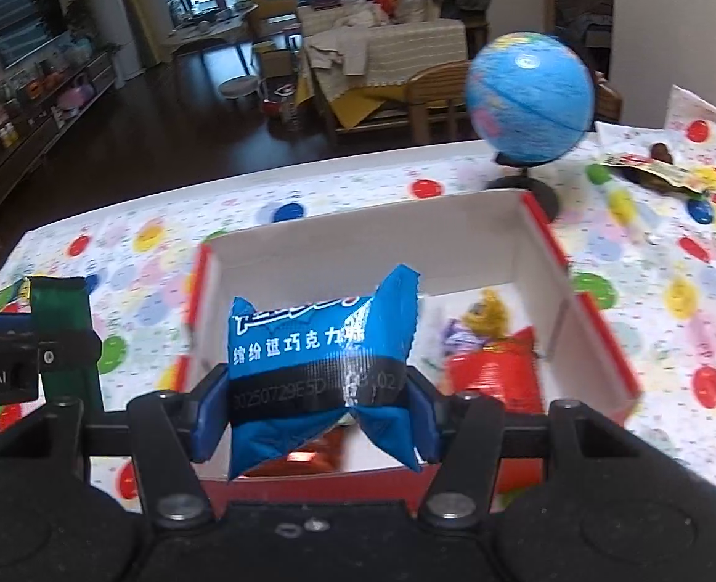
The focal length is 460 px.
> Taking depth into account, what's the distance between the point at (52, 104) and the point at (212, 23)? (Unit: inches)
Roughly 56.1 in
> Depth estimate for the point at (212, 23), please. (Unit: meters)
Roughly 3.039 m
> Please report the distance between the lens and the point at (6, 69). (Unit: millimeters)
Roughly 2383 mm
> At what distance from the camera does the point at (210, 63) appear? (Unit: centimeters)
Roughly 371.0 cm
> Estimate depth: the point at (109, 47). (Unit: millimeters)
Roughly 3523 mm
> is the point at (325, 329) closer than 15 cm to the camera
Yep
